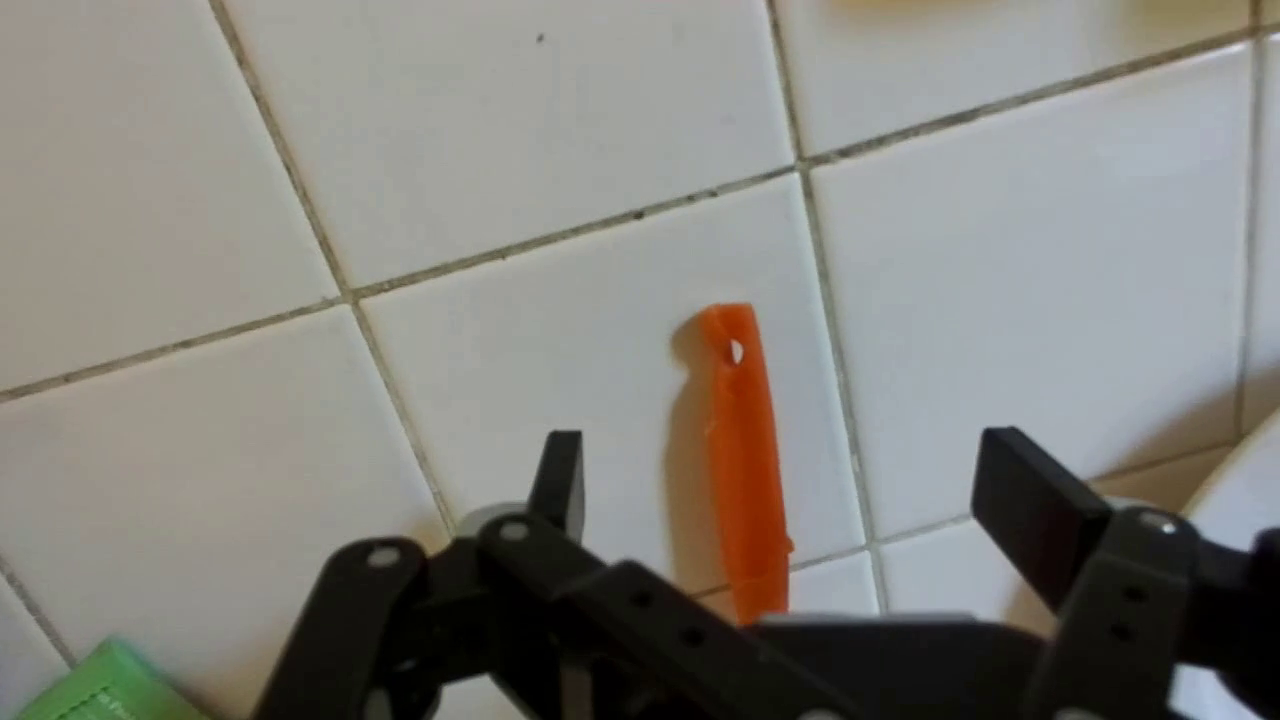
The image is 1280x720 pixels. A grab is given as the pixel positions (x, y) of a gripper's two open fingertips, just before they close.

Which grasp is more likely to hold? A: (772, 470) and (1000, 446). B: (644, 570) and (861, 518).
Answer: B

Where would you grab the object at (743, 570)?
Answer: [[665, 470], [813, 444]]

